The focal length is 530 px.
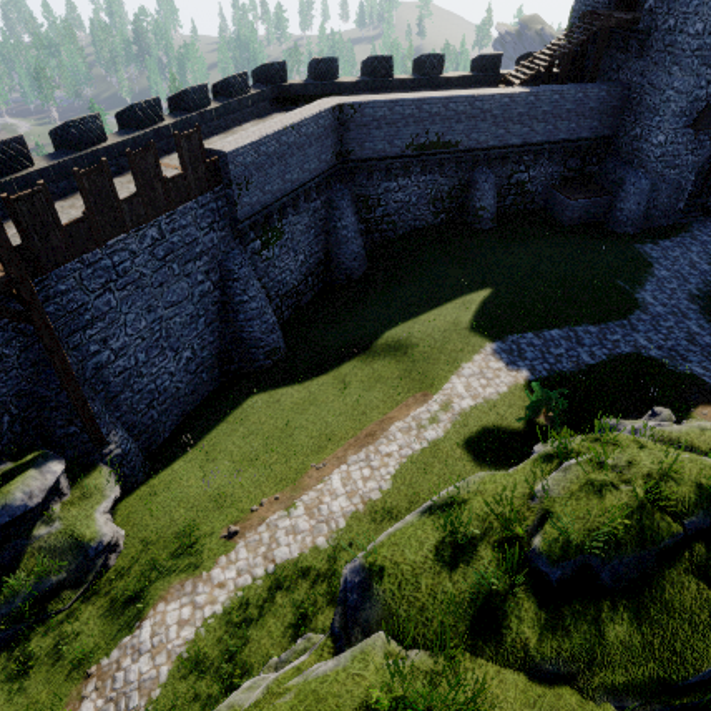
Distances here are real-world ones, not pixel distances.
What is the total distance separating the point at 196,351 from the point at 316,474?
8278 millimetres

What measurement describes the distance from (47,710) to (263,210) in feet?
58.7

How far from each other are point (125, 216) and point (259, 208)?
616 centimetres

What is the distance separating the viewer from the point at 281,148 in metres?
22.6

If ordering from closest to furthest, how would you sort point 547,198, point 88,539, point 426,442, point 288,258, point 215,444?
point 88,539 → point 426,442 → point 215,444 → point 288,258 → point 547,198

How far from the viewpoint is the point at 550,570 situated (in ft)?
26.5

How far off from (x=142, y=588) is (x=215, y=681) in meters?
3.78

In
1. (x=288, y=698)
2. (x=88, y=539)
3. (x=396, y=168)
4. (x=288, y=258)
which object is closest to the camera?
(x=288, y=698)

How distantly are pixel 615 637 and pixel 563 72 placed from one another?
29628 millimetres

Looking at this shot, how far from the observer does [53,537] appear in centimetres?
1464

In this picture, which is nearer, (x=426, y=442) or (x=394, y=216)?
(x=426, y=442)

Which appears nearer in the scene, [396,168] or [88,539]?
[88,539]

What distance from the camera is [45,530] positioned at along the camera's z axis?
48.1 ft

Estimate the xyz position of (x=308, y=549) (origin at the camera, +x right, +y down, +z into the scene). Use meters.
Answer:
(-1.24, 5.27, 14.18)

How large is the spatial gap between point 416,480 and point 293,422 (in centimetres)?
620

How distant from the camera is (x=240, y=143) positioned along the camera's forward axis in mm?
20567

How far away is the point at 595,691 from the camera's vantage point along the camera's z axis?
281 inches

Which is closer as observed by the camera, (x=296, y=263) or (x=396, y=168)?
(x=296, y=263)

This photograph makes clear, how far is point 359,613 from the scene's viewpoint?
28.5 feet

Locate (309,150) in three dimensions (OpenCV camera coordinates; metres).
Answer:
(-1.90, -8.98, 24.42)

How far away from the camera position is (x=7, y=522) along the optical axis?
14.1 meters

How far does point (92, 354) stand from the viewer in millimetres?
17521

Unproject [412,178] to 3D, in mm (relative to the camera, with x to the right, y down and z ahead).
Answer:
(3212, -9432, 29208)
